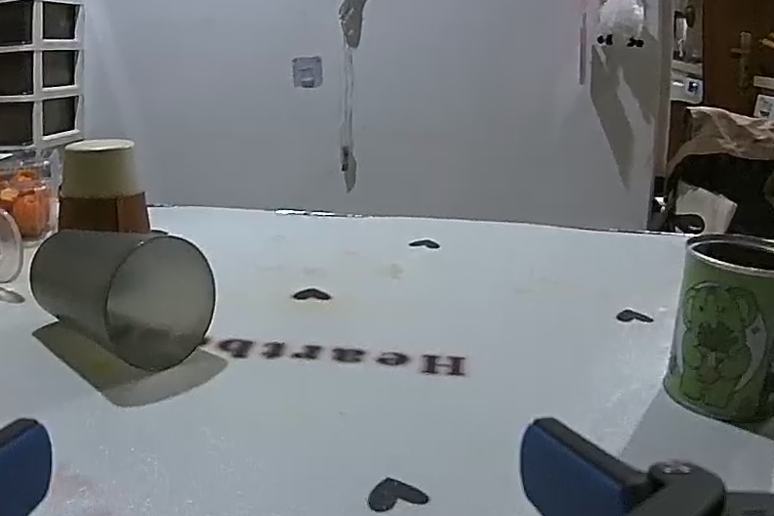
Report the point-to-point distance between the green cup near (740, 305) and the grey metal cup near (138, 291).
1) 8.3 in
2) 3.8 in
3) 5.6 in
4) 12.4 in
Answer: 4
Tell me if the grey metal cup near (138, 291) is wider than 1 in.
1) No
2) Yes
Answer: 2
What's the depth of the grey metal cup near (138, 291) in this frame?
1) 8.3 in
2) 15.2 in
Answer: 2
